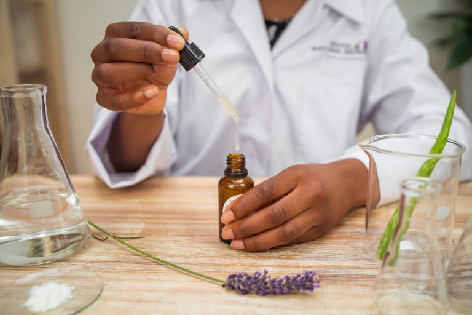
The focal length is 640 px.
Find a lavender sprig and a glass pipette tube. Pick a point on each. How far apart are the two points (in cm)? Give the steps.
Lavender sprig: at (239, 278), depth ≈ 49.0 cm
Glass pipette tube: at (217, 91), depth ≈ 58.2 cm
Gap in the image plane ≈ 15.3 cm
Depth gap = 58.2 - 49.0 = 9.2 cm
Straight-line distance = √(gap in the image plane² + depth gap²) = √(15.3² + 9.2²) = 17.9 cm
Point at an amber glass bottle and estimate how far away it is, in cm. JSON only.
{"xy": [232, 184], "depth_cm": 55.7}
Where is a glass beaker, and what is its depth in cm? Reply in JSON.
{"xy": [404, 166], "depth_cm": 51.6}
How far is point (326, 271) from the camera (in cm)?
51.6
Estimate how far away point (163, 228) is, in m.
0.597
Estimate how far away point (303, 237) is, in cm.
56.2
